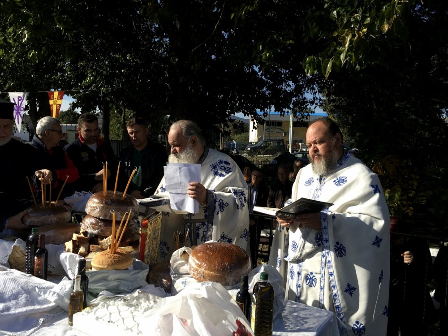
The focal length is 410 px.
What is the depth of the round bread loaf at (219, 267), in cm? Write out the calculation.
Endpoints: (187, 264), (250, 264)
Real size ≈ 34.9 cm
Size in pixels = 250 - 187 = 63 px
Depth = focal length × real size / size in pixels = 410 × 34.9 / 63 = 227.1 cm
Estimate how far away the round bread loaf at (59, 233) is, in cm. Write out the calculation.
Endpoints: (39, 234), (80, 228)
Real size ≈ 28.6 cm
Size in pixels = √((80 - 39)² + (234 - 228)²) = 41 px
Depth = focal length × real size / size in pixels = 410 × 28.6 / 41 = 286.0 cm
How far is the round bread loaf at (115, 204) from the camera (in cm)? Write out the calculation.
Endpoints: (86, 203), (139, 208)
Real size ≈ 35.6 cm
Size in pixels = √((139 - 86)² + (208 - 203)²) = 53 px
Depth = focal length × real size / size in pixels = 410 × 35.6 / 53 = 275.4 cm
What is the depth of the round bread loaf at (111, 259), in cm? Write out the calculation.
Endpoints: (91, 260), (132, 260)
Real size ≈ 23.6 cm
Size in pixels = 132 - 91 = 41 px
Depth = focal length × real size / size in pixels = 410 × 23.6 / 41 = 236.0 cm
